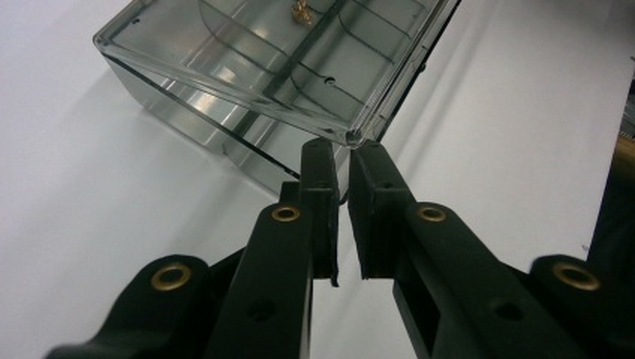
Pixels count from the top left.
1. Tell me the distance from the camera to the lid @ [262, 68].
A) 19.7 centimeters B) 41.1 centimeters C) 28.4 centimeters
A
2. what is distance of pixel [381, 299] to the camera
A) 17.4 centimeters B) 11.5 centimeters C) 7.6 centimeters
A
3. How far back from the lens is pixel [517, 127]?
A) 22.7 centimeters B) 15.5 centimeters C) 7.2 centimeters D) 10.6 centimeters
A
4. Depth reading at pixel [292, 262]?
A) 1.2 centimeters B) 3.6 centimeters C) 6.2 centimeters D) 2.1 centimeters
C
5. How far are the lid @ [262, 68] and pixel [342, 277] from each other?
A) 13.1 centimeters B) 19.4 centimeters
A
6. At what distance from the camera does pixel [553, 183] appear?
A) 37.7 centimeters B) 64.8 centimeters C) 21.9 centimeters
C
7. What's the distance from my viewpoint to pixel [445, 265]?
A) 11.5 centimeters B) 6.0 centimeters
B
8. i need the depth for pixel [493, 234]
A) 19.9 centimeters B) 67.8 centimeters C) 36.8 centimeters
A
